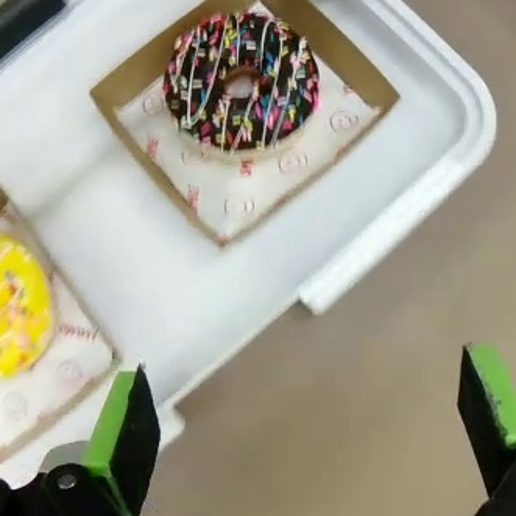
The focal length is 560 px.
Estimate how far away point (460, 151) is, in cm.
33.5
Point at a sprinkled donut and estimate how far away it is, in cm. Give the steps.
Position in the image: (243, 45)
Edges: (164, 83), (318, 83)
Span in the image = 318 − 164 = 154 px
True span ≈ 9.0 cm
Distance from the camera = focal length × true span / span in the image = 560 × 9.0 / 154 = 32.7 cm
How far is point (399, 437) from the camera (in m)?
0.326
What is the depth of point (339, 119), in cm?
35.0
